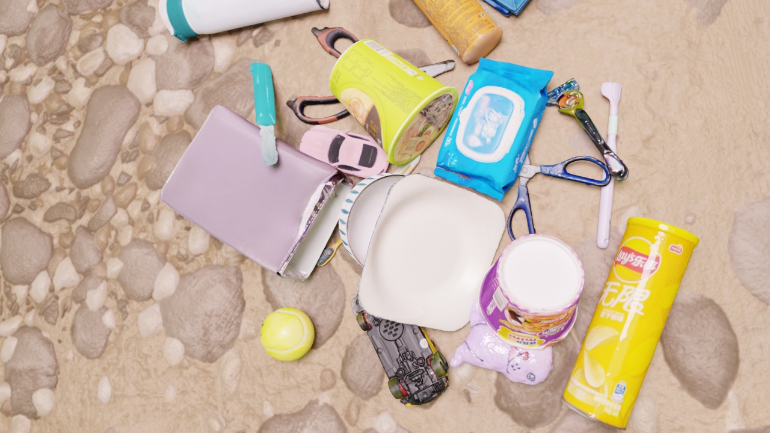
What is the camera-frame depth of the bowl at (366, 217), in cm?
64.9
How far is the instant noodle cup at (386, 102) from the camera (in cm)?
64.4
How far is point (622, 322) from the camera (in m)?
0.548
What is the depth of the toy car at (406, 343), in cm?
65.2
